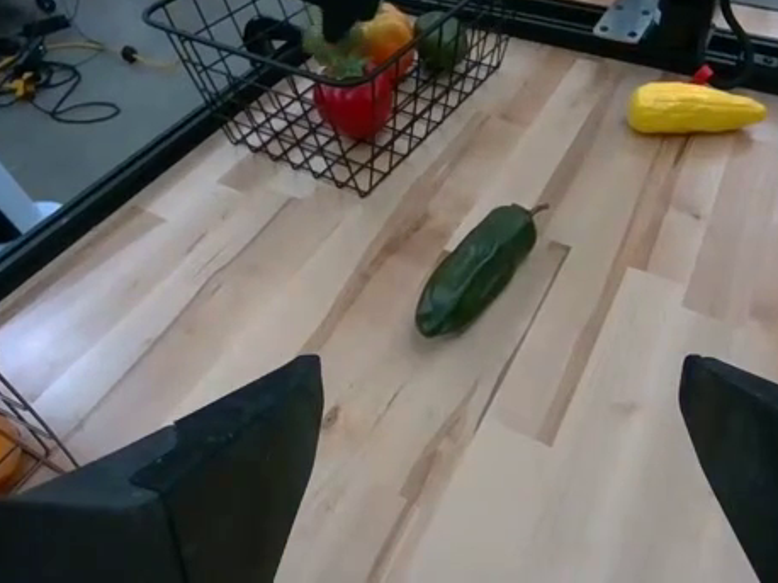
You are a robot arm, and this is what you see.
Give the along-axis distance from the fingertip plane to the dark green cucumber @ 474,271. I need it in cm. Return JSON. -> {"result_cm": 25.3}
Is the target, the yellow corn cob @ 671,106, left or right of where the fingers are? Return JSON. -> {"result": "right"}
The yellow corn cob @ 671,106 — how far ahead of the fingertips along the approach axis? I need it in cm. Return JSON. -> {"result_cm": 40.9}
